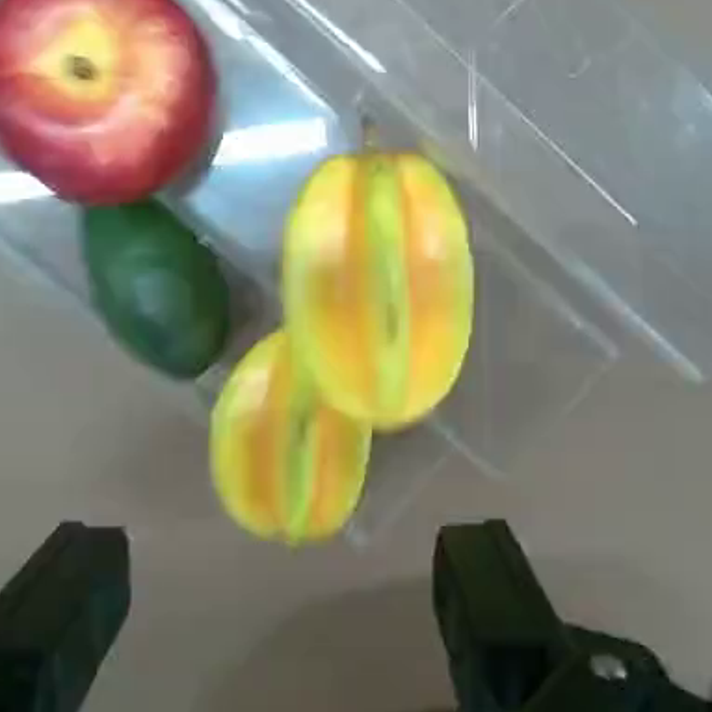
[request] Width of the green fruit greater than 0.1 m? Reply YES or NO.
[reply] NO.
[request] How far off is the green fruit from whoever took this picture? I need it in m.
[reply] 0.31 m.
[request] Estimate depth: the red apple. I need it in m.
[reply] 0.22 m.
[request] What's the real length of the green fruit, longest dimension? I need it in m.
[reply] 0.09 m.
